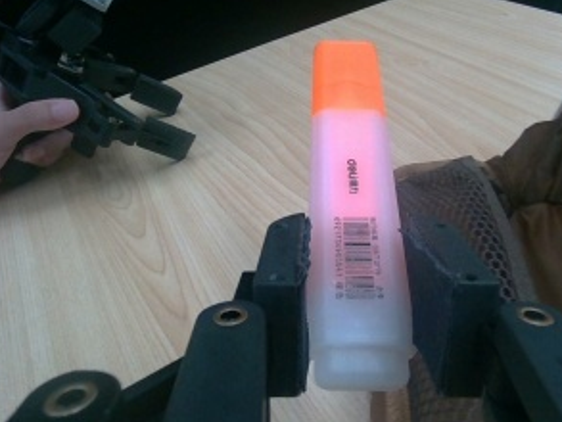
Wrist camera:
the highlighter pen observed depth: 0.09 m
